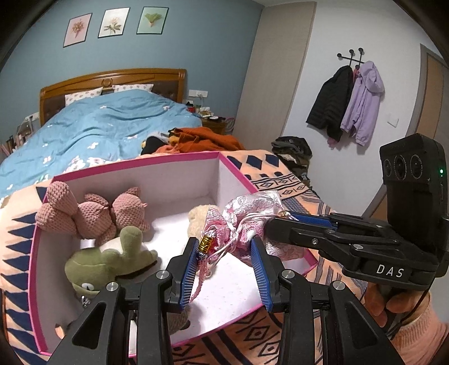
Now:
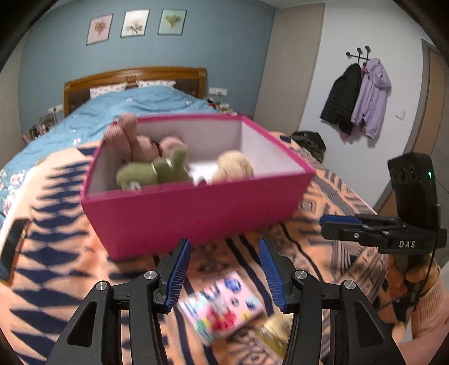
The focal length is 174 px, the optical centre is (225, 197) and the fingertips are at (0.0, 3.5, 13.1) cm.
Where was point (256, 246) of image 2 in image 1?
[236, 341]
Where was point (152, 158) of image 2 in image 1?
[103, 231]
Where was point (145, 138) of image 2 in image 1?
[94, 201]
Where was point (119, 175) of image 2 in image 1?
[67, 269]
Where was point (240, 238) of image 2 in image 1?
[218, 333]
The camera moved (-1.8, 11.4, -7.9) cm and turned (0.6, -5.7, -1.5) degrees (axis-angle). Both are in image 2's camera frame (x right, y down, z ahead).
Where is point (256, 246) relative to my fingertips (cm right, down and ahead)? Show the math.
Same point in image 1: (236, 341)
Lens distortion: too large to triangulate
Estimated depth ≈ 24.1 cm
Right of the camera ≈ 4.4 cm
Down from the camera ≈ 7.0 cm
Offset = (right, down, depth) - fingertips = (4.4, 7.0, 24.1) - (0.0, 3.5, 13.1) = (4.4, 3.5, 11.0) cm
Between the fingers? no
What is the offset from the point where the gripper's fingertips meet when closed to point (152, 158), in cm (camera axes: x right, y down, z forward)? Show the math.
Same point in image 1: (103, 231)
Lens distortion: too large to triangulate
Estimated depth ≈ 29.2 cm
Right of the camera ≈ -13.4 cm
Down from the camera ≈ -7.1 cm
Offset = (right, down, depth) - fingertips = (-13.4, -7.1, 29.2) - (0.0, 3.5, 13.1) = (-13.4, -10.6, 16.1) cm
Between the fingers? no
